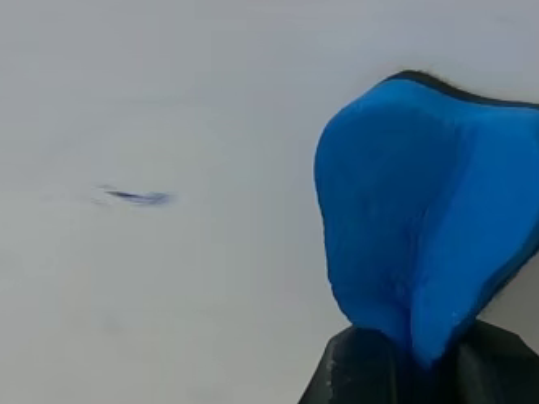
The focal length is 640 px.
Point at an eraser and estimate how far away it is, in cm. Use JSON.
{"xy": [447, 211], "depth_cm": 8.6}
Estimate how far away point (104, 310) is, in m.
0.120
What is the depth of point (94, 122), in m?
0.096
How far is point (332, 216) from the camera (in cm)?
8.8
